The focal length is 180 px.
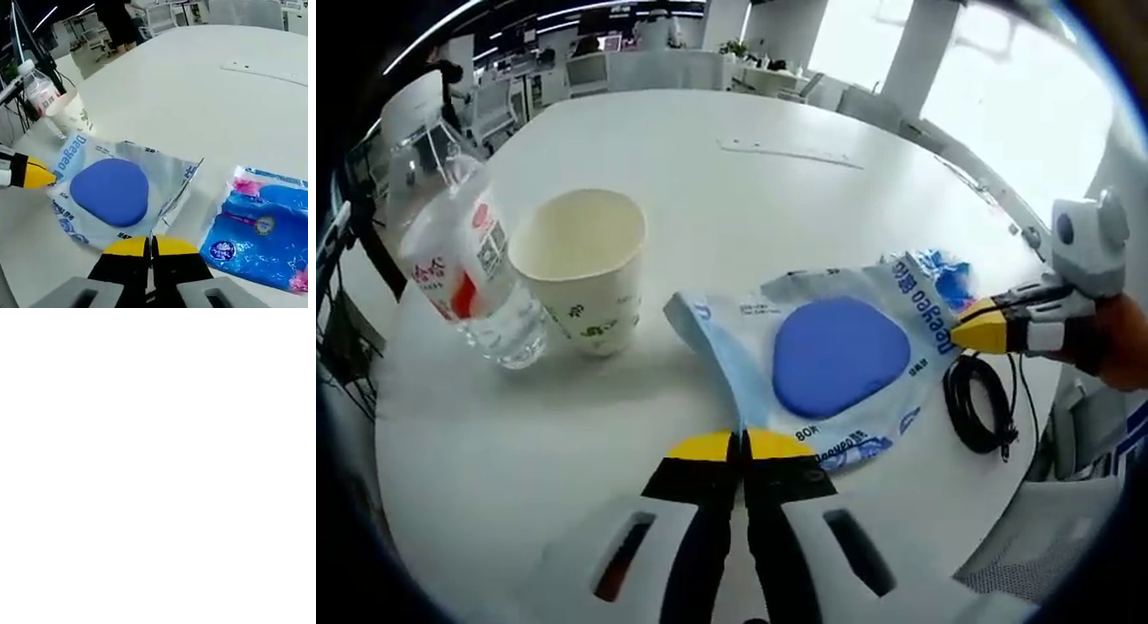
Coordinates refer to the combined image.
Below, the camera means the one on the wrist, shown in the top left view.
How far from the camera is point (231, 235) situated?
133 mm

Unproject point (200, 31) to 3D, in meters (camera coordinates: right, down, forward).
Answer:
(0.220, -0.562, 0.659)

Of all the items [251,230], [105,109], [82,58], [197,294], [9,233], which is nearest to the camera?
[197,294]

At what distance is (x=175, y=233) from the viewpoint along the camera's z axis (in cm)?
15.6

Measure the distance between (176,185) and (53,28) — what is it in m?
5.64

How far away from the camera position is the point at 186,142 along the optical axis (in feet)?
0.76

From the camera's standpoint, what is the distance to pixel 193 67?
1.251 feet

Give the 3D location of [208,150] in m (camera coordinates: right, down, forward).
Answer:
(0.066, -0.004, 0.212)

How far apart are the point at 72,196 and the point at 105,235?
7.4 cm

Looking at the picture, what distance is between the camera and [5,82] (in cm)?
93.1

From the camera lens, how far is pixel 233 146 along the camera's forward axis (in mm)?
205

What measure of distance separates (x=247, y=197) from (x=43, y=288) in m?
0.24

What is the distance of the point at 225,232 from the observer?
0.448 feet

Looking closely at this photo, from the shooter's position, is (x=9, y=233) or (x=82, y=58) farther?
(x=82, y=58)

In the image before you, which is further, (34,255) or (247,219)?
(34,255)

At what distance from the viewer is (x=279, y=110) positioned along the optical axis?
0.22 meters

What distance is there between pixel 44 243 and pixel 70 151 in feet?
0.44
